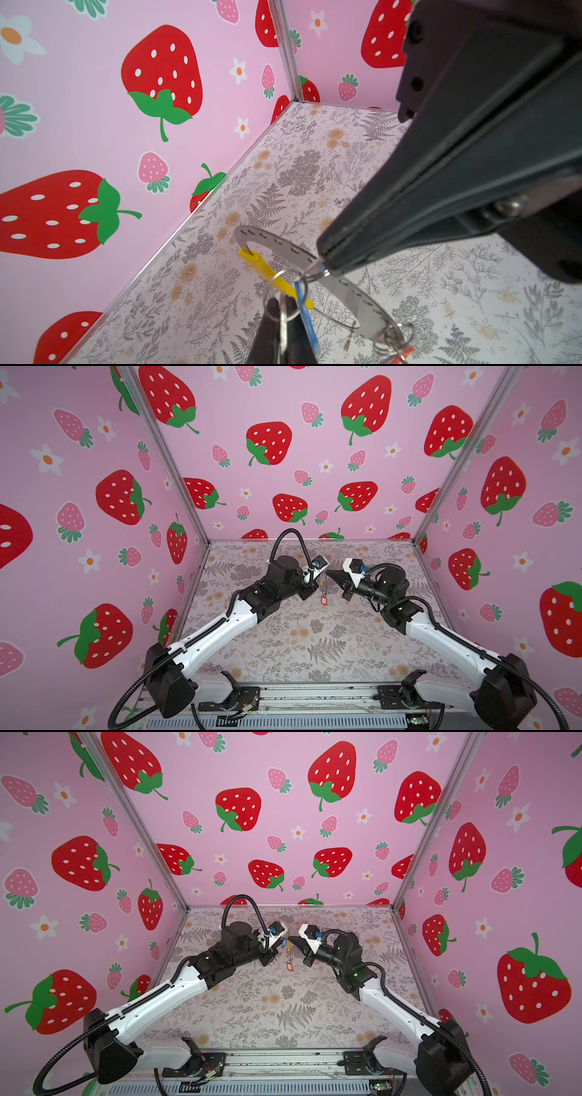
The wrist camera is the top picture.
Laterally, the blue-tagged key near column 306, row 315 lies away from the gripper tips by 1 cm to the right.
